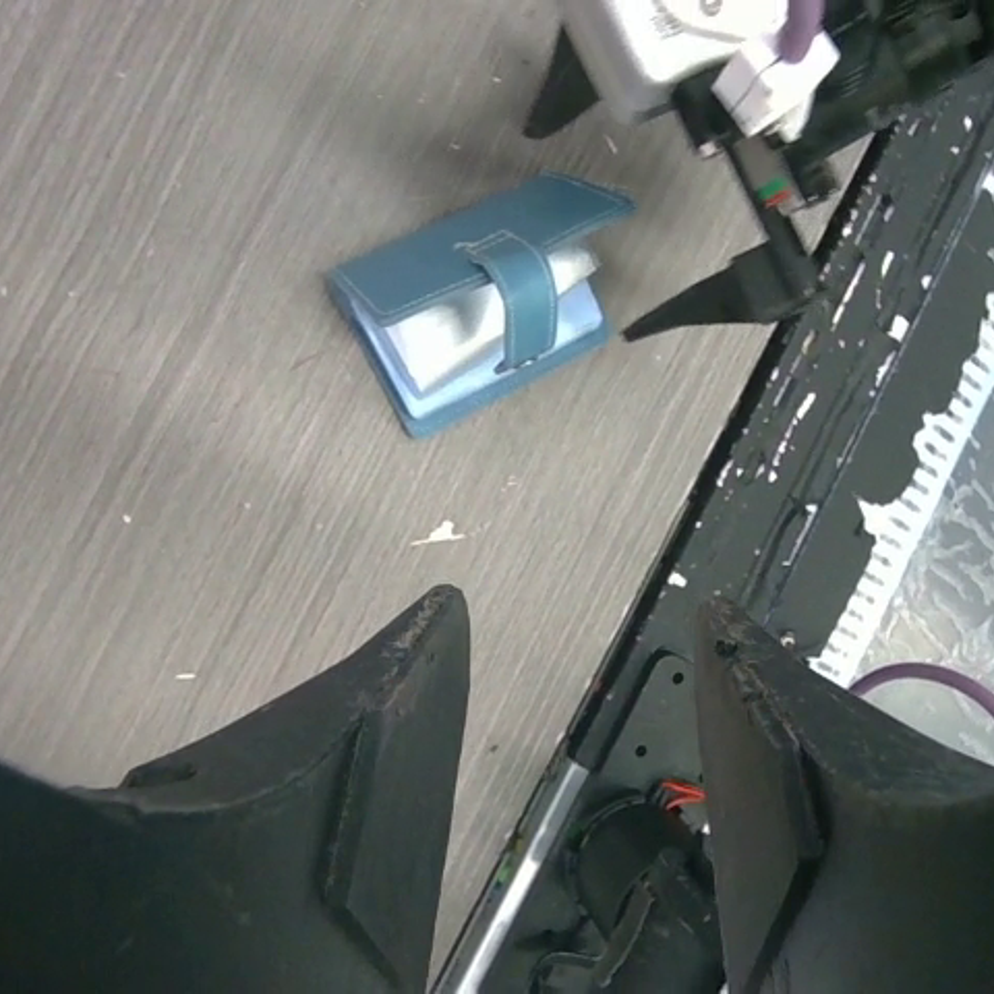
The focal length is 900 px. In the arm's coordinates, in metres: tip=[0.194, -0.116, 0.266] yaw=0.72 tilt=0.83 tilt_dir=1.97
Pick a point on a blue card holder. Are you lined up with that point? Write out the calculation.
Blue card holder: pixel (485, 247)
Spot straight below the gripper: (393, 488)
Gap right in the picture ≈ 0.028 m
Gap up in the picture ≈ 0.094 m
Picture right, in the arm's axes = (cos(yaw), sin(yaw)) = (cos(0.72), sin(0.72)) = (0.752, 0.659)
Picture up, in the arm's axes = (-sin(yaw), cos(yaw)) = (-0.659, 0.752)
Move = gap right × picture right + gap up × picture up = 0.028 × (0.752, 0.659) + 0.094 × (-0.659, 0.752) = (-0.041, 0.089) m
New position = tip + move = (0.194, -0.116) + (-0.041, 0.089) = (0.153, -0.027) m
Length of the move = √((-0.041)² + 0.089²) = 0.098 m
Lined up (within 0.02 m)? 0.098 ≥ 0.02, so no
